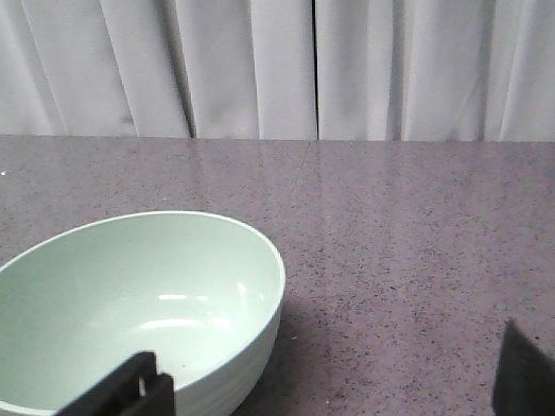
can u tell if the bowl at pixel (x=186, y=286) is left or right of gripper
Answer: Left.
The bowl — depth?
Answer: 43.2 cm.
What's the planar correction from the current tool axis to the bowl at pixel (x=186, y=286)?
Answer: Left by 11.6 cm, down by 11.5 cm.
